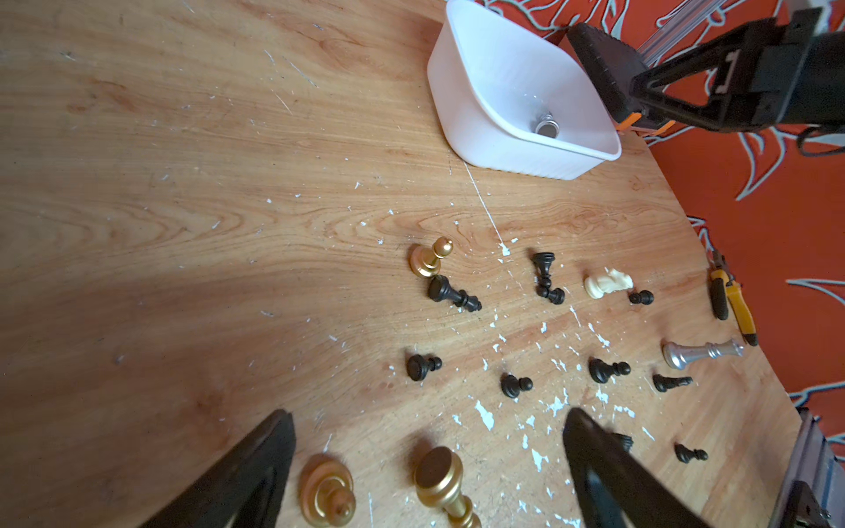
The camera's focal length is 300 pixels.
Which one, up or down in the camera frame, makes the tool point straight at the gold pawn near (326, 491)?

down

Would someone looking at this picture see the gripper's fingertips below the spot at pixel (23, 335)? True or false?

true

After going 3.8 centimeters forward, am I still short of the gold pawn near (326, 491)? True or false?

false

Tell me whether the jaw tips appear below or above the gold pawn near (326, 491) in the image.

above

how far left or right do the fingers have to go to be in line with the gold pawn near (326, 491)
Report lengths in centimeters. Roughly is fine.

left: 5 centimeters

